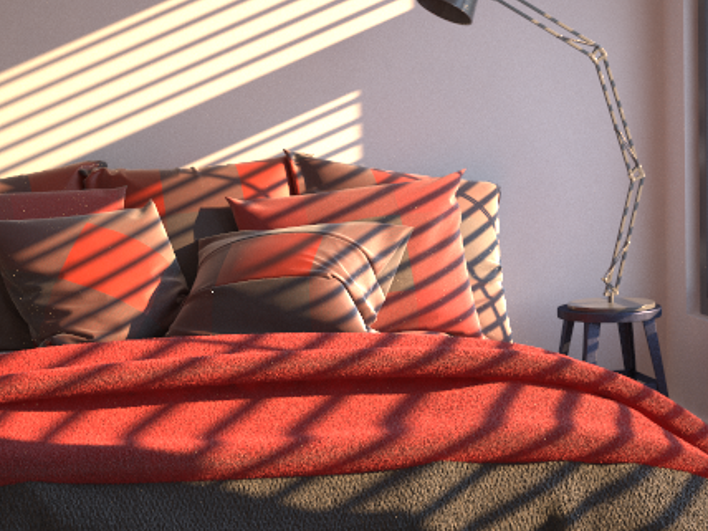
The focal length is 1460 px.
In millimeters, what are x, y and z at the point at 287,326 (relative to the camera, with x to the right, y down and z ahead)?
(-181, 165, 3937)

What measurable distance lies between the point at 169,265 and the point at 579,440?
176 centimetres

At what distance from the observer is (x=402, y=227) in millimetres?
4348

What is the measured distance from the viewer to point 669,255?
17.1 ft

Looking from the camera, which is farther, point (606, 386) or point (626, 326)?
point (626, 326)

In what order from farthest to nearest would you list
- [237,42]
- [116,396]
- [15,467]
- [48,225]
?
[237,42], [48,225], [116,396], [15,467]

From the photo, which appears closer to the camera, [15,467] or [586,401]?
[15,467]

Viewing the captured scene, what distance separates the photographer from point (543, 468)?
2.92 m

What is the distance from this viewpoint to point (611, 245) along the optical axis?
17.1 feet

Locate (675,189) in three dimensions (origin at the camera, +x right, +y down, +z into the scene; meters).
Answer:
(1.11, -0.26, 5.13)

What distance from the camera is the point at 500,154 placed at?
16.8 ft

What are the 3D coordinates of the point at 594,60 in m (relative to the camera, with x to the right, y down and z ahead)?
(0.76, -0.65, 4.71)

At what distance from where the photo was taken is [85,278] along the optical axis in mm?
4102

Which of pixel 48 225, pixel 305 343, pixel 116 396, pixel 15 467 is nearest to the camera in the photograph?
pixel 15 467

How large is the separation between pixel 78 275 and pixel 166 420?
1.22 meters

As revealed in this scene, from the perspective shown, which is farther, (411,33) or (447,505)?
(411,33)

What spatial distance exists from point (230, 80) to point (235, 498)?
2.42 meters

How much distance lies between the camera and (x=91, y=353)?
3333mm

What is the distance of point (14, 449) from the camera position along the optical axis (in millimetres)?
2802

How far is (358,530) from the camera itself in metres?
2.77

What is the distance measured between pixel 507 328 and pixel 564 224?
666 millimetres

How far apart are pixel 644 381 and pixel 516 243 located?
661 millimetres

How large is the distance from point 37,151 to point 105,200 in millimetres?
490
